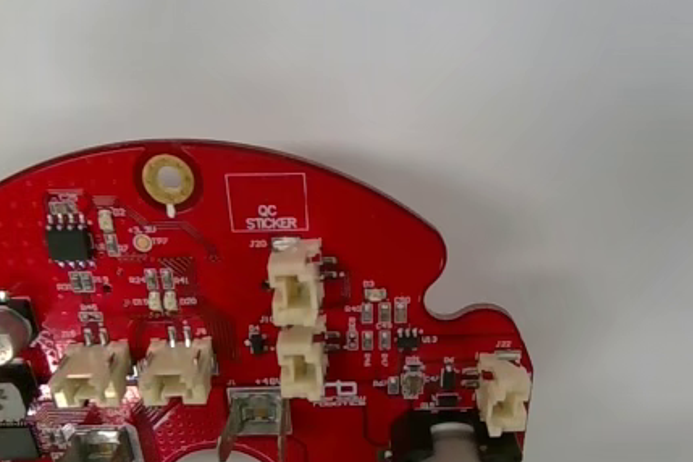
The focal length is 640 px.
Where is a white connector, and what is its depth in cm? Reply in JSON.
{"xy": [97, 373], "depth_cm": 9.4}
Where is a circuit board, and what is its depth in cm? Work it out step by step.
Position in the image: (151, 309)
Edge pixels: (33, 390), (477, 390)
Size in pixels = 477 - 33 = 444 px
Real size ≈ 7.2 cm
Depth = focal length · real size / size in pixels = 640 · 7.2 / 444 = 10.4 cm
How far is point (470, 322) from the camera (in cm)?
10.3
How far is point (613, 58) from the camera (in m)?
0.102
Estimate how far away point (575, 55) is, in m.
0.101
